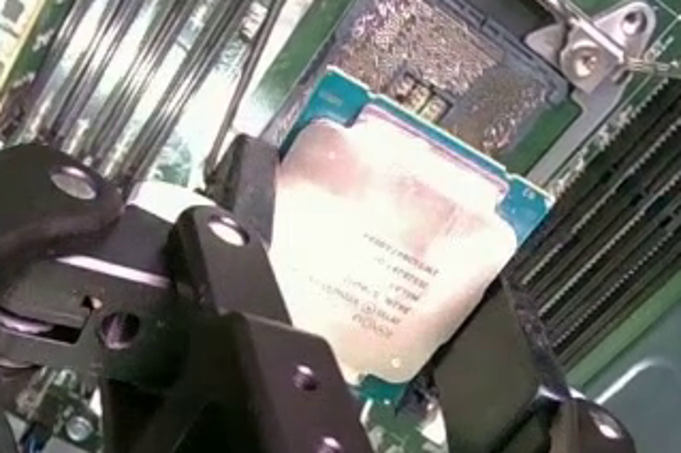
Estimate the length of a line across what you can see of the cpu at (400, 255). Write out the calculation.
Physical span: about 4.4 cm
Edges: (276, 178), (477, 303)
Span in pixels = sqrt((477 - 276)^2 + (303 - 178)^2) = 237 px
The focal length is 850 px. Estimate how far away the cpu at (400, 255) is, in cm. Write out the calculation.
Distance = focal length * physical span / span in pixels = 850 * 4.4 / 237 = 15.8 cm
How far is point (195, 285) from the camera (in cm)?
10.3
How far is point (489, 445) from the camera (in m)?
0.14
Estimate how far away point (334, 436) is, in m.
0.08
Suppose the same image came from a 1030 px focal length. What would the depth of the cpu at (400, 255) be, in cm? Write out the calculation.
Distance = focal length * physical span / span in pixels = 1030 * 4.4 / 237 = 19.1 cm
